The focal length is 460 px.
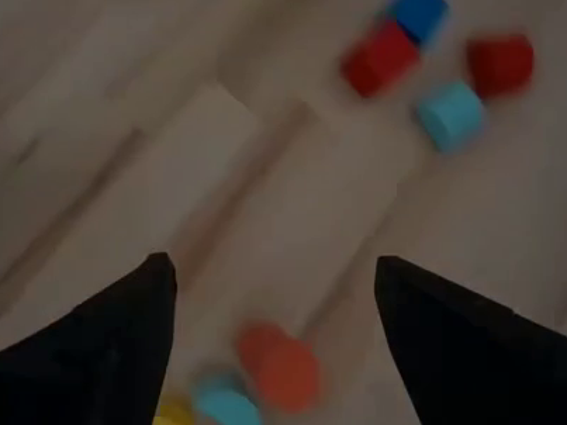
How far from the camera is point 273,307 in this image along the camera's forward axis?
26.6 centimetres

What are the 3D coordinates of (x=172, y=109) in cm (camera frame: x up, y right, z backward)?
(6.0, -6.5, -26.0)

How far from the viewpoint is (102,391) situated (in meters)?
0.060

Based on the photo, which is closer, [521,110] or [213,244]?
[213,244]

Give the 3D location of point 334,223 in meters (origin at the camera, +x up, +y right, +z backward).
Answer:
(-0.006, 0.030, -0.278)

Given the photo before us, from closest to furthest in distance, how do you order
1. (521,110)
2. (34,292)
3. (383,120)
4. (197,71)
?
(34,292)
(197,71)
(383,120)
(521,110)

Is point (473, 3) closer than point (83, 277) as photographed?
No

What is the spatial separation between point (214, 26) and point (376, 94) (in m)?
0.109

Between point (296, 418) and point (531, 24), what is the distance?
0.300m

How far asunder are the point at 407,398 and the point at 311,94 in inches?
7.58

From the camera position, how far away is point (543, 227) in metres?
0.311

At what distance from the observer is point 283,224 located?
0.890 ft

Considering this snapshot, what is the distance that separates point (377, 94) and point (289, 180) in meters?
0.080

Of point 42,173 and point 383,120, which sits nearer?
point 42,173

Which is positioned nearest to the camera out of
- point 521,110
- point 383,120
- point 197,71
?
point 197,71

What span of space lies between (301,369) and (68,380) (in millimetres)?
165

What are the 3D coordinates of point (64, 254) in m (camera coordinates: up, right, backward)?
(-0.023, -0.121, -0.241)

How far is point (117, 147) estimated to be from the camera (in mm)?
252

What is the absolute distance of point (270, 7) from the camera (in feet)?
0.913

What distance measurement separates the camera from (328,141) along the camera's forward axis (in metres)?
0.281

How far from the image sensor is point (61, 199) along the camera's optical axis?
0.243m

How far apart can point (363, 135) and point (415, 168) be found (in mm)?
39

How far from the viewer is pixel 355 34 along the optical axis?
0.290m
